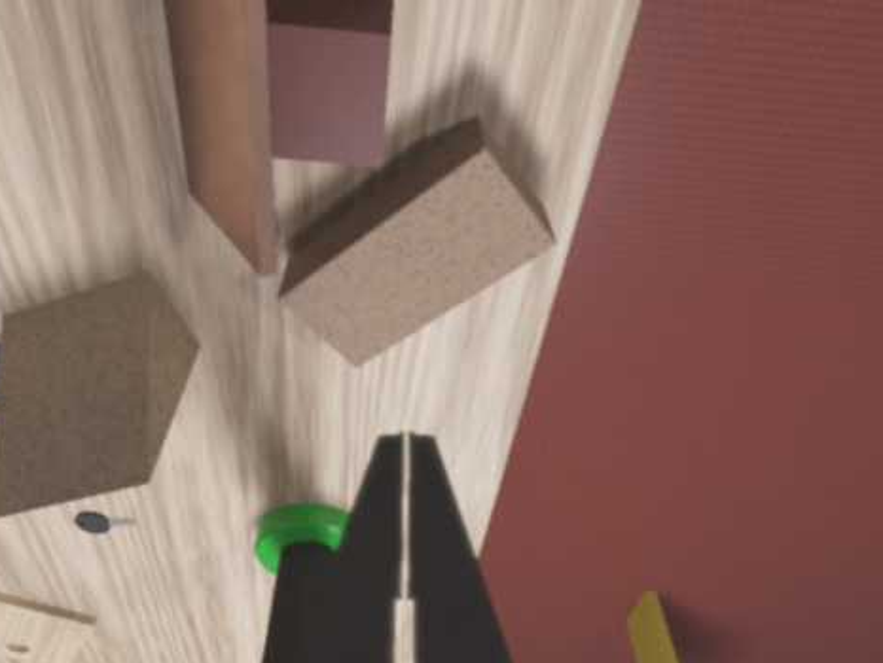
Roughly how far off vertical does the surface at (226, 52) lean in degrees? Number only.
35
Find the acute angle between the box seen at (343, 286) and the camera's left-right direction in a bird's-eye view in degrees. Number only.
37
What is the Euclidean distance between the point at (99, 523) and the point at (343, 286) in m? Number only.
0.33
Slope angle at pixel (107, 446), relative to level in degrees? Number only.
62
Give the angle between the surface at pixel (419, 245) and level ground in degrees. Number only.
0
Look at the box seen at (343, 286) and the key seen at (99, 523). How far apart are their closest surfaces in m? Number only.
0.27
